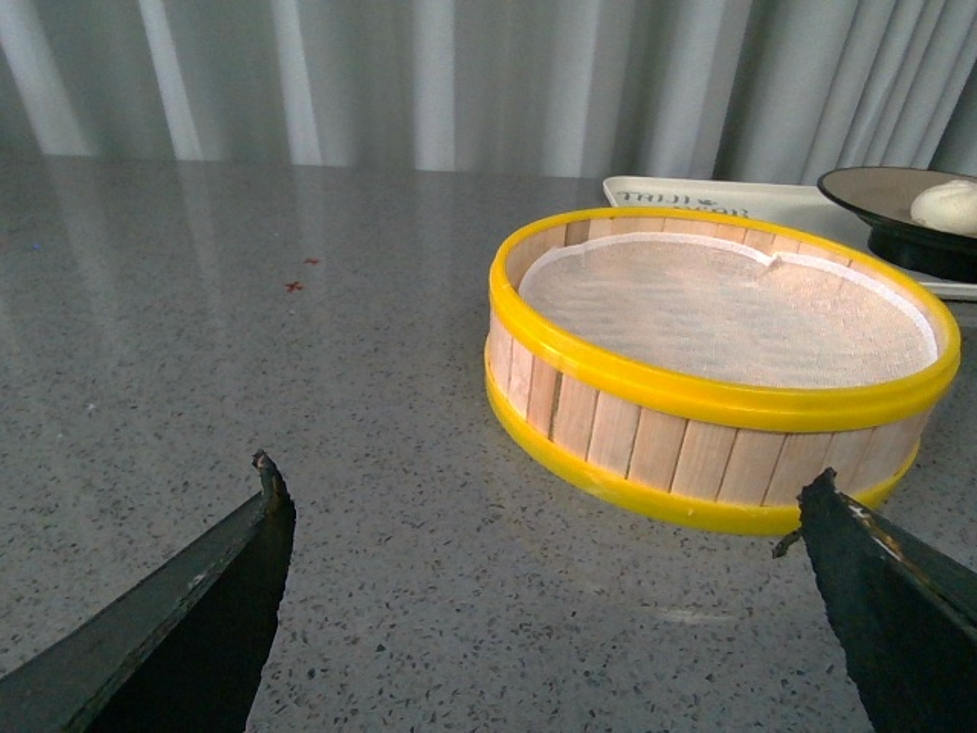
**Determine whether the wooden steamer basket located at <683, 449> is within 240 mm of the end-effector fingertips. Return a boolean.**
True

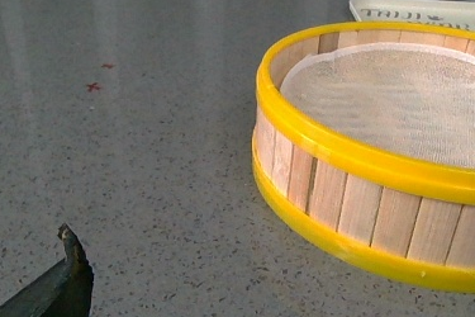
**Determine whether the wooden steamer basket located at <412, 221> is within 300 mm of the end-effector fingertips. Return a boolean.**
True

